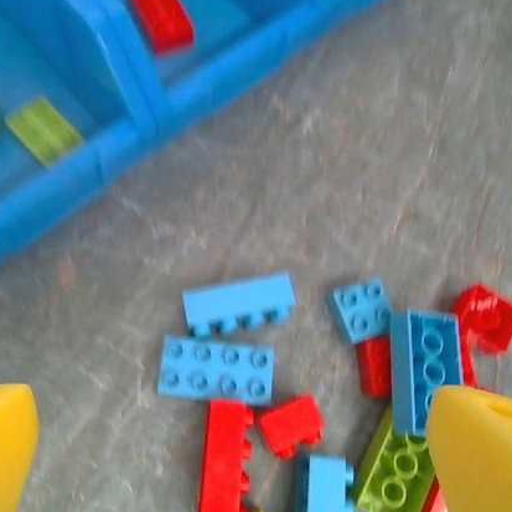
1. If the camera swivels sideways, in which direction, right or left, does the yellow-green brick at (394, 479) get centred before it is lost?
right
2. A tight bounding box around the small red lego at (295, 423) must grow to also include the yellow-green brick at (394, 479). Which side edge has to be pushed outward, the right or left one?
right
